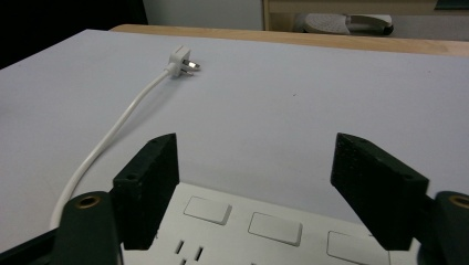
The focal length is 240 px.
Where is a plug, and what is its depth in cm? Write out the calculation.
Location: (181, 62)
Edge pixels: (172, 53), (192, 73)
Size in the image = √((192 − 172)² + (73 − 53)²) = 28 px
Real size ≈ 4.0 cm
Distance = focal length × real size / size in the image = 240 × 4.0 / 28 = 34.3 cm
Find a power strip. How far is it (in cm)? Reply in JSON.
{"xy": [266, 232], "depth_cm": 13.8}
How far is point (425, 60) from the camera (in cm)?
29.0
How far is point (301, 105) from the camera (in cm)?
25.7
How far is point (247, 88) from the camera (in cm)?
29.3
